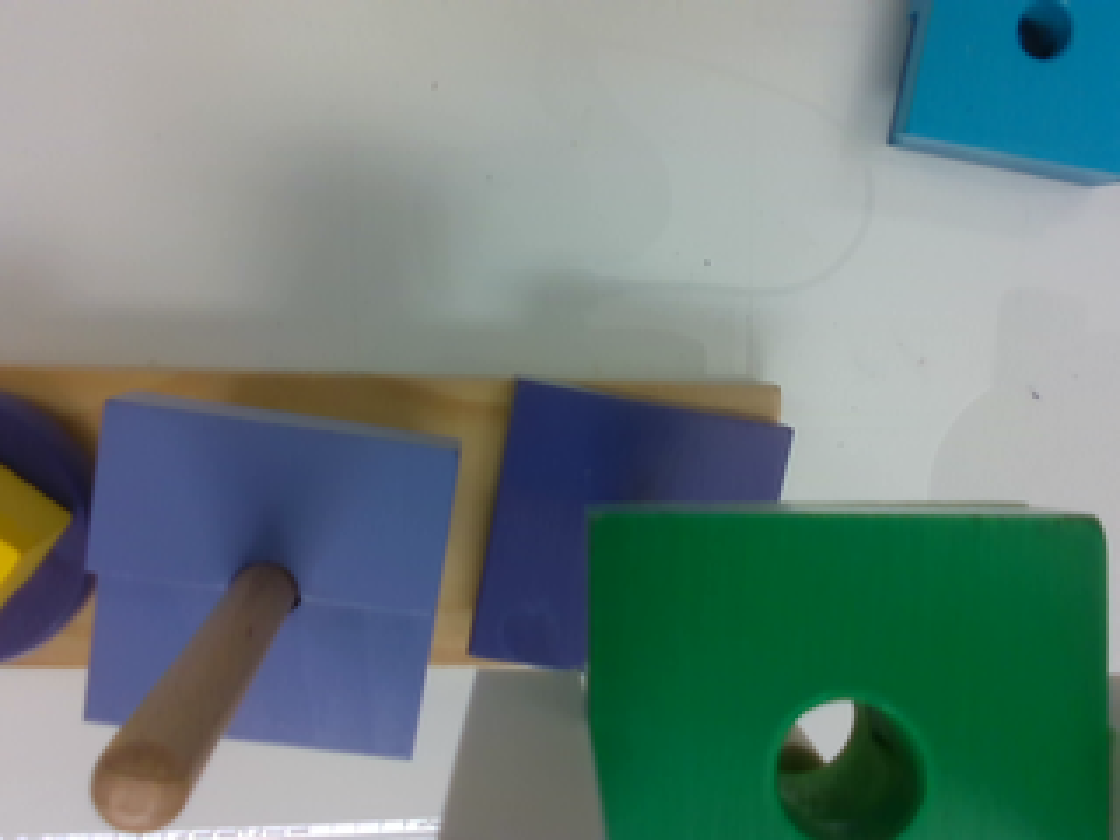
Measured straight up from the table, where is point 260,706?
It's 80 mm up.
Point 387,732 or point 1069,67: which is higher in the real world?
It's point 387,732.
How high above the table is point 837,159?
It's 0 mm up.
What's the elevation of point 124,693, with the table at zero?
Its height is 77 mm.
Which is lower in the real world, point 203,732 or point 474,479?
Point 474,479 is lower.
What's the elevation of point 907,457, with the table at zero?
It's 0 mm up.
